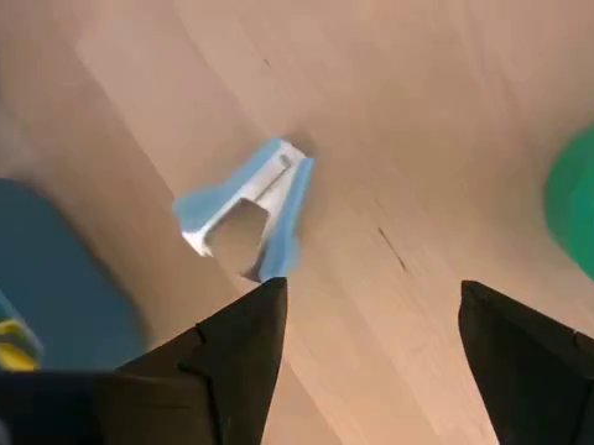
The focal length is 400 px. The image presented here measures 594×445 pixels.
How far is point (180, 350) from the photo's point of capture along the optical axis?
6.8cm

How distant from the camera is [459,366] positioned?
0.544ft

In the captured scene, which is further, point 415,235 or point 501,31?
point 415,235

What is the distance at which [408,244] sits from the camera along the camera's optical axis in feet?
0.514

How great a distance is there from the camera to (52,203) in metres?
0.200

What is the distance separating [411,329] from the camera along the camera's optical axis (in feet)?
0.548

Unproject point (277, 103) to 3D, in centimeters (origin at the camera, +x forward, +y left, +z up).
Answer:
(15.6, 0.7, 4.6)

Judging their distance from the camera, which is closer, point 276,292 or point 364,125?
point 276,292

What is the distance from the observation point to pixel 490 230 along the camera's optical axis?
0.146 metres

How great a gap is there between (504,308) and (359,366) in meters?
0.110

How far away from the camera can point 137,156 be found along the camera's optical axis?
0.180 metres

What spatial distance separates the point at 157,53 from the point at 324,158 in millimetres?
78

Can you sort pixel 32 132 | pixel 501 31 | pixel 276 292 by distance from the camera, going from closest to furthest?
pixel 276 292 < pixel 501 31 < pixel 32 132

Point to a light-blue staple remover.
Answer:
(288,218)

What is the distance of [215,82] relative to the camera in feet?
0.526

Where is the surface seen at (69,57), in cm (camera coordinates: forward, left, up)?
(17.5, 9.4, 6.9)

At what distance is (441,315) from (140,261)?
139 millimetres

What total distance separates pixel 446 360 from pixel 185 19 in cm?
17.4
